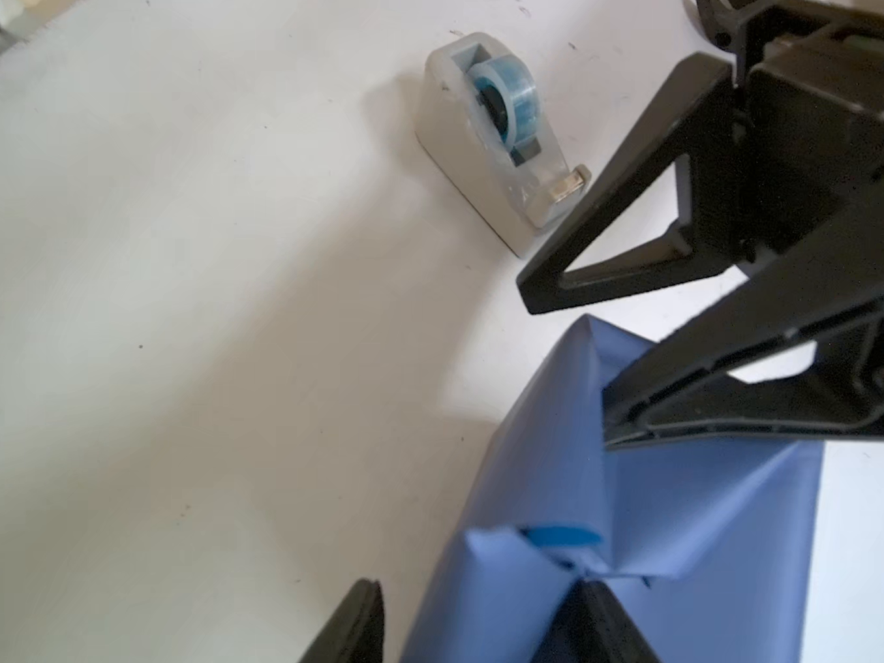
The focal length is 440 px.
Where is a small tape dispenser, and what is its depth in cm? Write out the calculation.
Pixel: (482, 128)
Edge pixels: (449, 178), (539, 101)
Apparent size = sqrt((539 - 449)^2 + (178 - 101)^2) = 118 px
True size: about 6.7 cm
Depth = focal length * true size / apparent size = 440 * 6.7 / 118 = 25.0 cm
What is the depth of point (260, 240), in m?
0.246
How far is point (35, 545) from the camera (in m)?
0.187
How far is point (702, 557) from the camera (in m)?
0.107
